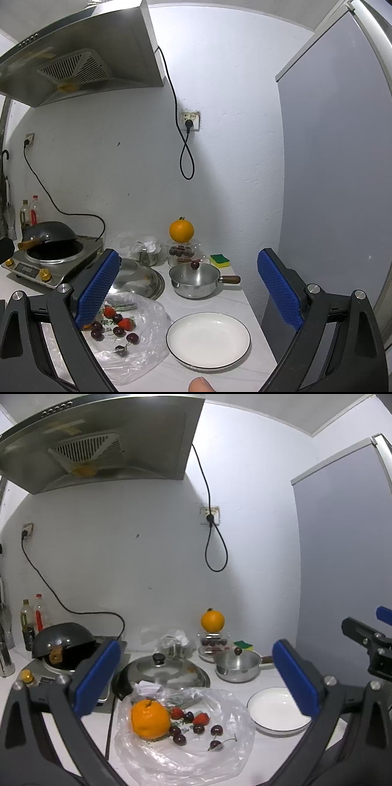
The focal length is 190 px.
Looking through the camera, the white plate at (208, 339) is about 33 centimetres away.
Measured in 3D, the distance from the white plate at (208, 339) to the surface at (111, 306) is 27 centimetres.
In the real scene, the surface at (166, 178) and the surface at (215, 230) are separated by 32 centimetres, point to point.
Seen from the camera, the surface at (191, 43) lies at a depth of 77 centimetres.
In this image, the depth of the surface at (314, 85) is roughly 38 centimetres.
